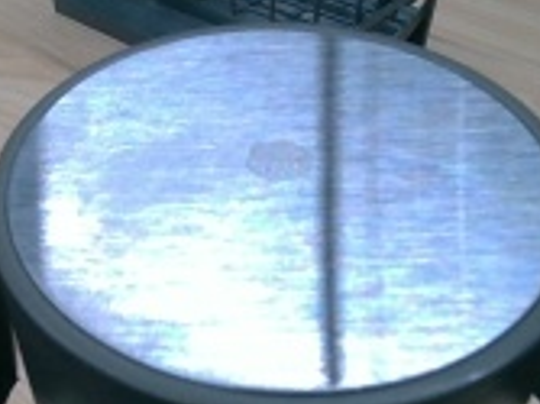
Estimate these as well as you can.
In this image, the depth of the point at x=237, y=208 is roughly 64 mm.
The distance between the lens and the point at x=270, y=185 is 66 mm.
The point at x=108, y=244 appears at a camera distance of 60 mm.
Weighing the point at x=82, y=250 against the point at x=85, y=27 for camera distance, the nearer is the point at x=82, y=250.
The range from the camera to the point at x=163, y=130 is 72 mm.
